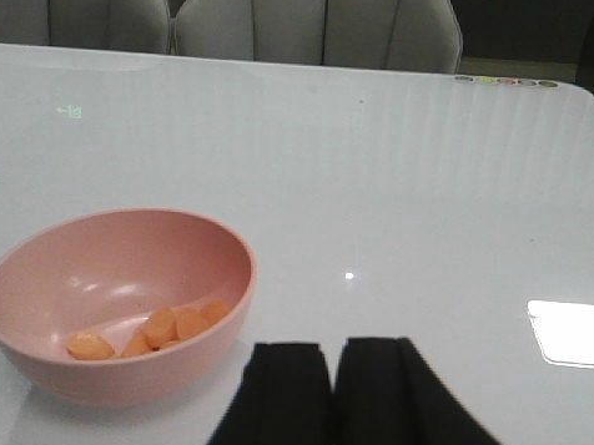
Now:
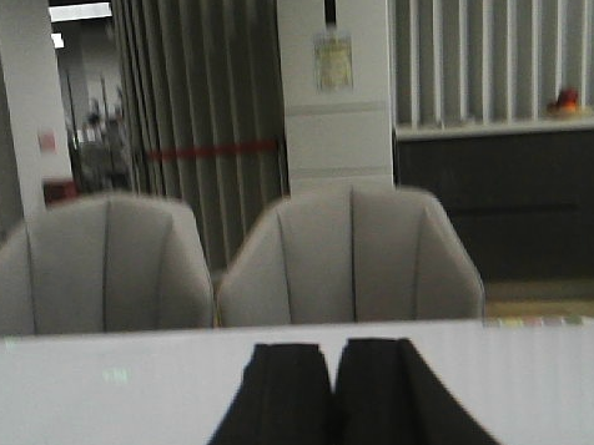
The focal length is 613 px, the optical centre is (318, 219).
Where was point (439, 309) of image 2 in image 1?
[411, 65]
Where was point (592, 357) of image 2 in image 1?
[559, 119]
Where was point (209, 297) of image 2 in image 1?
[166, 23]
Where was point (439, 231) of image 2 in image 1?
out of view
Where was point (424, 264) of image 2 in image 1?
[404, 15]
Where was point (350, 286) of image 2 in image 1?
[320, 31]
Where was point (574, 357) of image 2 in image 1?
[542, 117]
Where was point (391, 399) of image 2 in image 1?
on the gripper
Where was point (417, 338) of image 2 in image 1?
[386, 86]
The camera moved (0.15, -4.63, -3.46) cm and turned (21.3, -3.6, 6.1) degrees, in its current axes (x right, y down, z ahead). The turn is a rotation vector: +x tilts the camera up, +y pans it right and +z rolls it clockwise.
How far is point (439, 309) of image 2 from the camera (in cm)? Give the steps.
Same point in image 1: (411, 65)
Lens distortion: small
With the camera's turn undone = (411, 65) rotated by (-21.3, 3.6, -6.1) degrees = (444, 285)
Parallax in y = 285 − 309 = -24 px
Pixels from centre = 285 − 219 = 66 px
Depth = (focal length × move down − pixels from centre × move ahead) ÷ parallax = (613 × (-4.63) − 66 × (-3.46)) ÷ (-24) = (-2838.19 − (-228.36)) ÷ (-24) = -2609.83 ÷ (-24) = 108.7 cm
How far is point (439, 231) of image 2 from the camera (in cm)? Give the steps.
Same point in image 1: out of view, so can't triangulate
Depth ≈ 110.7 cm
